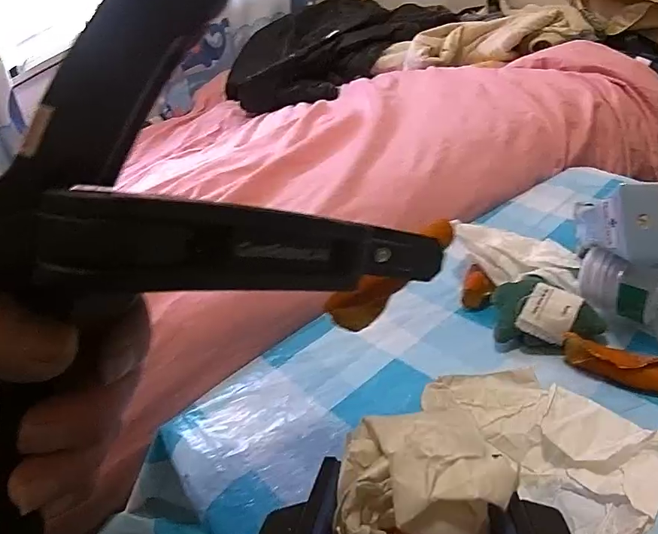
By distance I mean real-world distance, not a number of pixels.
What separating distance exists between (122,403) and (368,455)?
0.085 m

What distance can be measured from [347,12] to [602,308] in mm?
1080

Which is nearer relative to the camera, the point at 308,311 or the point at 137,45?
the point at 137,45

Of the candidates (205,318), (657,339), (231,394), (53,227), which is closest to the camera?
(53,227)

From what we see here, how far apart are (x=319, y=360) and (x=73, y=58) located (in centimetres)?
24.5

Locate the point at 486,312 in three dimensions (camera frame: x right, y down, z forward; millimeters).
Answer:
(105, 29, 297)

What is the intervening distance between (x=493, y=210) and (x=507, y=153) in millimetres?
86

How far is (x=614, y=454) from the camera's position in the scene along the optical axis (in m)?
0.099

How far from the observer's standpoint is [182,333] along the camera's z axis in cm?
31.3

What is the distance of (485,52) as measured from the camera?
82.3cm

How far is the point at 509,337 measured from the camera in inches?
10.12

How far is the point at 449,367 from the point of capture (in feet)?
0.858

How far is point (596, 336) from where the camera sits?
9.79 inches

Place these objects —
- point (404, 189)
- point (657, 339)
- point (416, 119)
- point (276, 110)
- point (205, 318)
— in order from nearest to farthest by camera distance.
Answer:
point (657, 339)
point (205, 318)
point (404, 189)
point (416, 119)
point (276, 110)

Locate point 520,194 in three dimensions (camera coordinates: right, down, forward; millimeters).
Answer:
(190, -80, 439)

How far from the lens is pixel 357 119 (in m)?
0.640

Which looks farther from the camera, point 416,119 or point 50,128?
point 416,119

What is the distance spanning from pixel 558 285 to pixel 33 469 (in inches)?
11.74

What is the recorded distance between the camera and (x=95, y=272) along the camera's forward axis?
0.088 m

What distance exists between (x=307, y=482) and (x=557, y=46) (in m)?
0.867

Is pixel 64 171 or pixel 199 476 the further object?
pixel 199 476

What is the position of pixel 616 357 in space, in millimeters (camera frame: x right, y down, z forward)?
(154, 44, 212)

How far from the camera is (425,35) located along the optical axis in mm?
889
